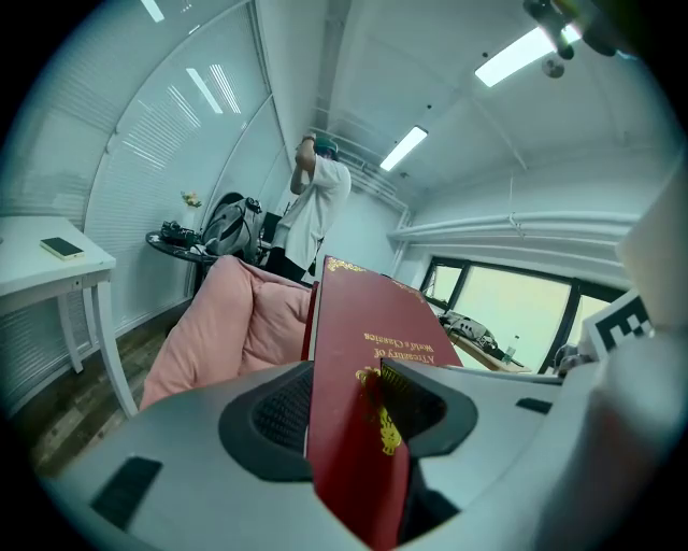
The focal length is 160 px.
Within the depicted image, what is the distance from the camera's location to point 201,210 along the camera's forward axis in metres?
1.137

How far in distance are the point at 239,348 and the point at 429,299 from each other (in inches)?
126.18

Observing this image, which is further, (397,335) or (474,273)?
(474,273)

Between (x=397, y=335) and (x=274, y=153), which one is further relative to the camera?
(x=274, y=153)

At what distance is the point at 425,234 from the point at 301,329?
2.885 m

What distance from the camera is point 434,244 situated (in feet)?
9.291

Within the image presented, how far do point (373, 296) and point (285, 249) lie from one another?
80.1 cm

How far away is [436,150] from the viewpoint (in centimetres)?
201.0

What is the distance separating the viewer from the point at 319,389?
0.327 ft

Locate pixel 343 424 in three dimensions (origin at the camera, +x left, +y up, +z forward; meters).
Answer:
(0.002, -0.099, 0.089)

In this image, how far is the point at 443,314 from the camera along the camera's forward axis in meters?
1.407

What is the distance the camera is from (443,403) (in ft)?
0.177

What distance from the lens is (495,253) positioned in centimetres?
170.0

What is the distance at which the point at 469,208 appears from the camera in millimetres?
2070

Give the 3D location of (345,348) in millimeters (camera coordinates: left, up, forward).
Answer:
(1, -53, 119)

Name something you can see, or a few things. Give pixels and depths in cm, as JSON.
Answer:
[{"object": "person", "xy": [320, 199], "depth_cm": 88.4}]

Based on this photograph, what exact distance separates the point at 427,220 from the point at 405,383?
3.624 metres

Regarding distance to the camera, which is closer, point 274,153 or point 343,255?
point 274,153
